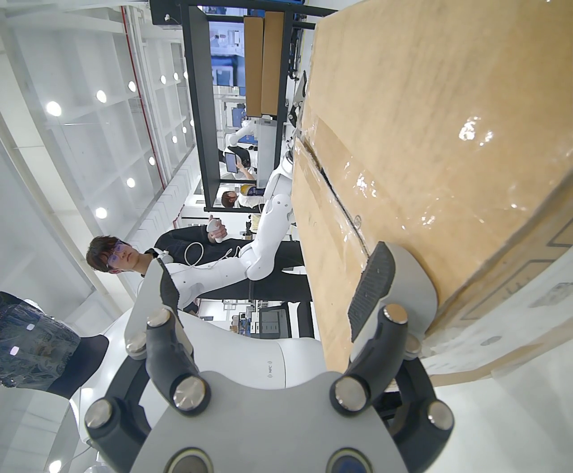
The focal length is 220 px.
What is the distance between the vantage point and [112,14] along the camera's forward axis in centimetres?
375.2

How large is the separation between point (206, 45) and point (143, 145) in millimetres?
5632

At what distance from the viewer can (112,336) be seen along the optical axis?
0.454 meters

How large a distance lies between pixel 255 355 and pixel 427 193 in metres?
0.526

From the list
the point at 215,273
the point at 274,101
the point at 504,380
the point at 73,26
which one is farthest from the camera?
the point at 73,26

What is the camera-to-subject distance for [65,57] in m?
3.202

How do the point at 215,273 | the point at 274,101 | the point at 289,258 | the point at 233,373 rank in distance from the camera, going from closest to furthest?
1. the point at 233,373
2. the point at 215,273
3. the point at 274,101
4. the point at 289,258

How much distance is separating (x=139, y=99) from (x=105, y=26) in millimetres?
1461

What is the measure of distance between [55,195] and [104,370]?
180.99 inches

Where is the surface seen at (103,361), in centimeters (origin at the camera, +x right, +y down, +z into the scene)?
(-35.4, 25.0, 42.0)

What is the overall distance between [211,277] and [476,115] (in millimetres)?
650

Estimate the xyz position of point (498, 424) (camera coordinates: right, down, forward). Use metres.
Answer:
(0.208, 0.177, 0.180)

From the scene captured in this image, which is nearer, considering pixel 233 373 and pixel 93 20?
pixel 233 373

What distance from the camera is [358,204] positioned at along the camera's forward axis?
0.139 metres

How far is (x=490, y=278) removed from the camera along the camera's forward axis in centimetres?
6.4

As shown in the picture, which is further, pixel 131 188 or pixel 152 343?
pixel 131 188

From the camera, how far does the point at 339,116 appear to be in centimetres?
16.8

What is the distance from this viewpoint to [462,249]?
0.218 feet

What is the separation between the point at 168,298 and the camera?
0.091 metres

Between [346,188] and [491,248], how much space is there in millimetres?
108

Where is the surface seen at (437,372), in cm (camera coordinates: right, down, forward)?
(10.5, 9.1, 13.8)

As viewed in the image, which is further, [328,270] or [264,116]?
[264,116]

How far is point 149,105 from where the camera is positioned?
482.0 cm
